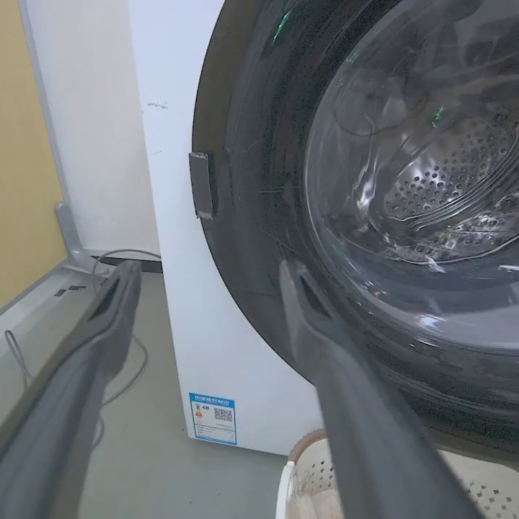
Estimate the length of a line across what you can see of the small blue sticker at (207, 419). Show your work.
Physical size ≈ 6.9 cm
Edge pixels: (192, 419), (235, 419)
Apparent size = 235 - 192 = 43 px
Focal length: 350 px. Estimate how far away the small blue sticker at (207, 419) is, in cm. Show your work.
Depth = focal length * physical size / apparent size = 350 * 6.9 / 43 = 56.2 cm
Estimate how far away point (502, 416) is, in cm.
33.1
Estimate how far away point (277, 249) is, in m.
0.348
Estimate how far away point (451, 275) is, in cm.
38.2
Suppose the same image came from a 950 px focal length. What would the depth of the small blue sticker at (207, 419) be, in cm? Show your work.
Depth = focal length * physical size / apparent size = 950 * 6.9 / 43 = 152.4 cm
